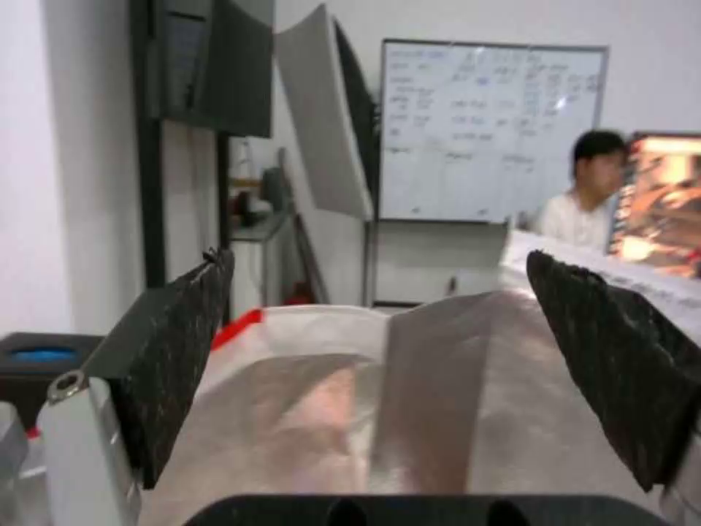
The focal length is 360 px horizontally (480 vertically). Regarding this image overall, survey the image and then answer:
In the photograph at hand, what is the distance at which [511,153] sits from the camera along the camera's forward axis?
2.79m

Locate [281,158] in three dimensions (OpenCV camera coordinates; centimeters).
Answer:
(-54.5, -62.6, 280.9)

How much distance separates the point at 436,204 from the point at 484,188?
16.11 inches

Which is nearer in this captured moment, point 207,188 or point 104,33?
point 104,33

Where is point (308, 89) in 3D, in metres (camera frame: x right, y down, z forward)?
(-0.194, -0.611, 1.649)

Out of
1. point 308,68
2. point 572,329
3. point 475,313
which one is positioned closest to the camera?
point 572,329

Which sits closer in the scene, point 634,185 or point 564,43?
point 634,185

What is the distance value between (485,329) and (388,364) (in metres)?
0.07

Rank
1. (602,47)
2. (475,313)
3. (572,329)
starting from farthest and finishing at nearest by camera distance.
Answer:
1. (602,47)
2. (475,313)
3. (572,329)

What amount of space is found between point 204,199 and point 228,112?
1.145ft

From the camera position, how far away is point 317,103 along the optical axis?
5.353ft

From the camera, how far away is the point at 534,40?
9.111 ft

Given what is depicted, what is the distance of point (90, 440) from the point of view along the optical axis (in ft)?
0.20

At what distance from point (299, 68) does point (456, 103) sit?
58.23 inches

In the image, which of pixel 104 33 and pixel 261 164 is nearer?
pixel 104 33

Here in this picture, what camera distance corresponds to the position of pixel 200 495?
23.4 cm

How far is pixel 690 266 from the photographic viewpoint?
996mm

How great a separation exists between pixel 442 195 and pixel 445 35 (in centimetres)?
94.6

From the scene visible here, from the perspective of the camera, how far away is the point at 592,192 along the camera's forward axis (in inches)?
73.36

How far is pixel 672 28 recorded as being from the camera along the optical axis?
277.6 cm

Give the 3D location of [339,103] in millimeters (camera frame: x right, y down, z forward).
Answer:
(-44, -511, 1499)

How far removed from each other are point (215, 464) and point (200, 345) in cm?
17.2

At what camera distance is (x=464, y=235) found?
3.00 m
